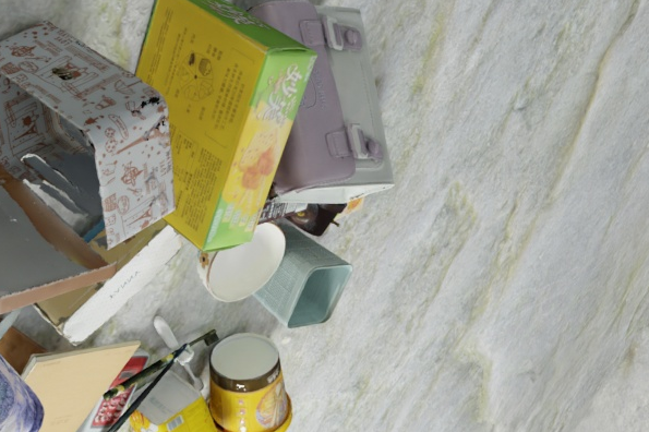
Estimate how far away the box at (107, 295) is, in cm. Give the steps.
Edge pixels: (56, 331), (165, 221)
Actual size ≈ 16.3 cm
Size in the image = sqrt((165 - 56)^2 + (331 - 221)^2) = 155 px
Focal length ≈ 1000 px
Distance = focal length * actual size / size in the image = 1000 * 16.3 / 155 = 105.2 cm
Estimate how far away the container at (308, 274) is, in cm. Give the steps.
Edge pixels: (317, 241), (281, 323)
Actual size ≈ 11.3 cm
Size in the image = sqrt((317 - 281)^2 + (323 - 241)^2) = 90 px
Distance = focal length * actual size / size in the image = 1000 * 11.3 / 90 = 125.6 cm
